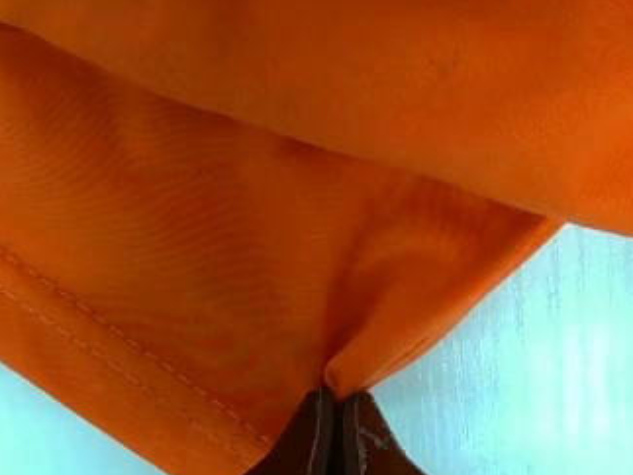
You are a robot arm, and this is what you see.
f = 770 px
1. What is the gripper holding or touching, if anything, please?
A piece of orange fabric
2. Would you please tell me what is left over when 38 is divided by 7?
When 38 is divided by 7, the remainder is 3.
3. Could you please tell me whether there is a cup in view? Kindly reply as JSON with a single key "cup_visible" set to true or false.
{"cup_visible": false}
4. Of the hem @ (157, 383) and the surface at (528, 22), which is a longer way from the camera?
the hem @ (157, 383)
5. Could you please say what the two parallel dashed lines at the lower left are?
Rows of stitching
